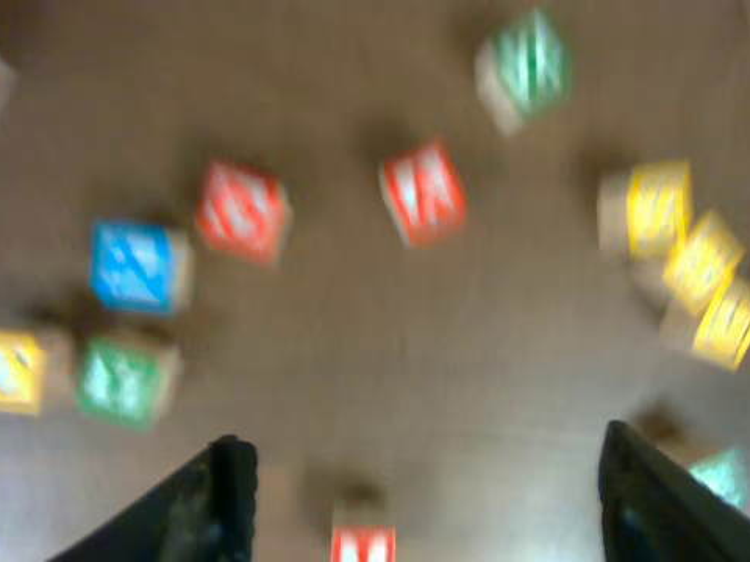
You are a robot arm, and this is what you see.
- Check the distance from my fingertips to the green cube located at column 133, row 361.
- 17.6 cm
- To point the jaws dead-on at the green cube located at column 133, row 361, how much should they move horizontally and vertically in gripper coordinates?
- 12.1 cm to the left, 5.7 cm down
